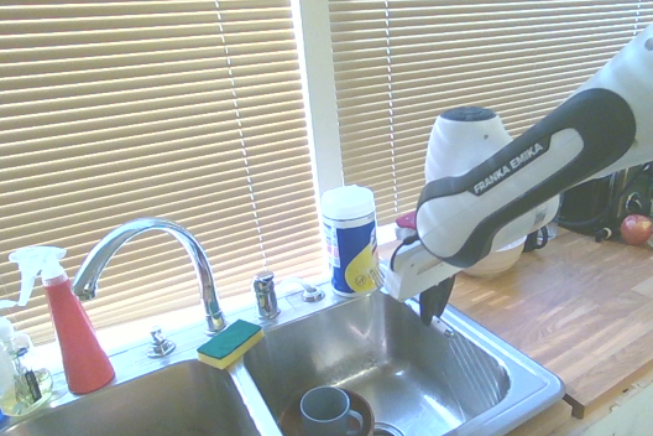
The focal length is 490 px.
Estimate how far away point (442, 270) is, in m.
0.70
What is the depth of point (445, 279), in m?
0.74
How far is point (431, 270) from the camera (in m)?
0.69
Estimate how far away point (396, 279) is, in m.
0.66
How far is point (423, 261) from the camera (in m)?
0.66
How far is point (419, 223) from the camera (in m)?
0.68
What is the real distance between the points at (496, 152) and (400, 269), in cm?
19.7
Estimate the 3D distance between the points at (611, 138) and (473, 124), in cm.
20.4
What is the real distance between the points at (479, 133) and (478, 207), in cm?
12.8
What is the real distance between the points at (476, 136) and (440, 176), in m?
0.07
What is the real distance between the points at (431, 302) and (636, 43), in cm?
46.7
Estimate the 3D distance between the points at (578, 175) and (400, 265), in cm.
29.2
